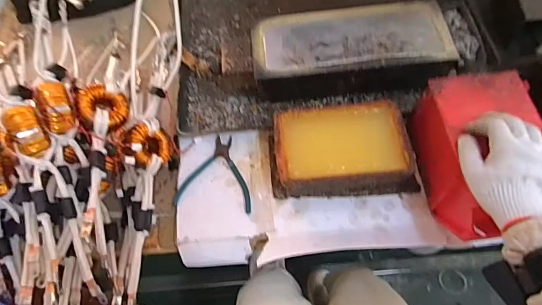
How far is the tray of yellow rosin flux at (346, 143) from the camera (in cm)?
60.5
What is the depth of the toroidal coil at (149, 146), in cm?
61.9
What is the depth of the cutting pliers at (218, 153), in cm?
63.8
